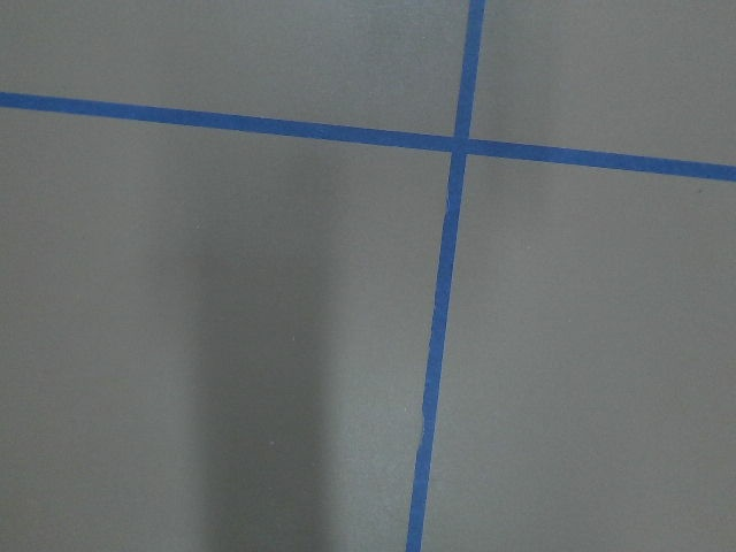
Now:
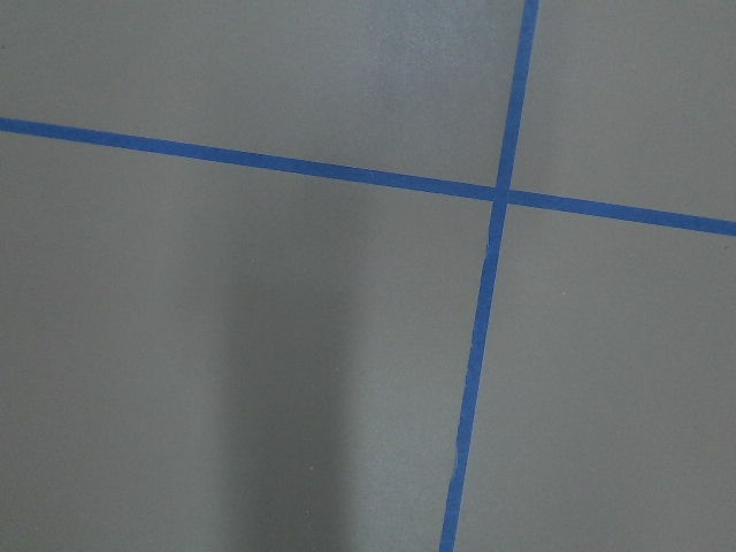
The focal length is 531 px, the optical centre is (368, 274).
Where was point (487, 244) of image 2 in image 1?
[447, 198]
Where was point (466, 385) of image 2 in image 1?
[430, 348]
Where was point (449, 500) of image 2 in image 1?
[417, 468]
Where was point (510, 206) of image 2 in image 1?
[469, 156]
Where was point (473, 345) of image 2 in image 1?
[436, 306]
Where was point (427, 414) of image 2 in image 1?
[391, 380]
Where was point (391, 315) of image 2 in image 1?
[349, 278]
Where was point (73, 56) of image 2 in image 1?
out of view
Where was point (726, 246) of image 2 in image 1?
[699, 190]
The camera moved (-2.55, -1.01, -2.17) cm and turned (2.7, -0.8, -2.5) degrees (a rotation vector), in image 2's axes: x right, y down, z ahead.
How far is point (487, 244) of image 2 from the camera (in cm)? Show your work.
Match in image 1: (447, 198)
Lens distortion: small
Without the rotation = (447, 198) rotated by (-2.7, 0.8, 2.5) degrees = (457, 227)
Shift in x = 457 − 487 = -30 px
Pixels from centre = 457 − 368 = 89 px
Depth = (focal length × move right − pixels from centre × move ahead) / shift = (531 × (-2.55) − 89 × (-2.17)) / (-30) = (-1354.05 − (-193.13)) / (-30) = -1160.92 / (-30) = 38.7 cm
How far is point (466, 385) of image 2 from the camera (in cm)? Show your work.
Match in image 1: (430, 348)
Lens distortion: small
Without the rotation = (430, 348) rotated by (-2.7, 0.8, 2.5) degrees = (434, 377)
Shift in x = 434 − 466 = -32 px
Pixels from centre = 434 − 368 = 66 px
Depth = (focal length × move right − pixels from centre × move ahead) / shift = (531 × (-2.55) − 66 × (-2.17)) / (-32) = (-1354.05 − (-143.22)) / (-32) = -1210.83 / (-32) = 37.8 cm
